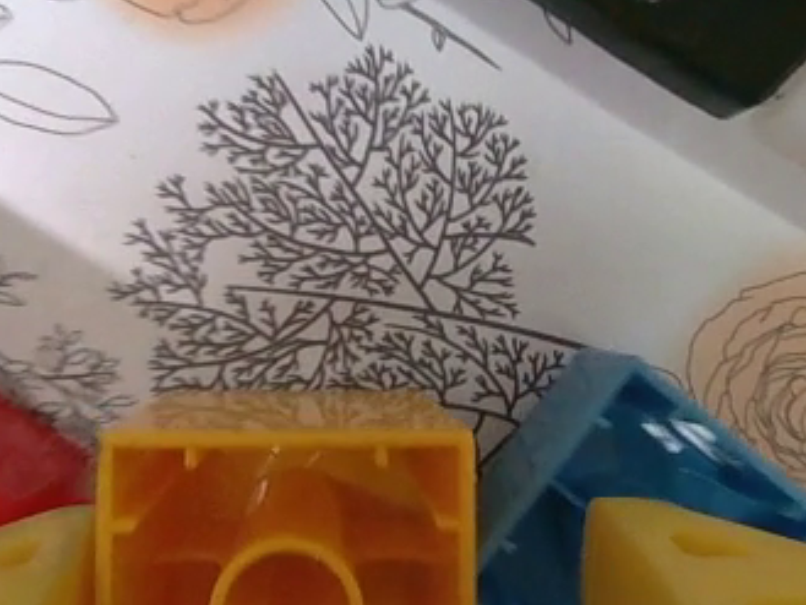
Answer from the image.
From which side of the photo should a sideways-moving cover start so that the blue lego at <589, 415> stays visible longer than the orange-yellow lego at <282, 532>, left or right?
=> left
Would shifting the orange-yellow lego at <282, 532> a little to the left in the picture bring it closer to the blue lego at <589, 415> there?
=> no
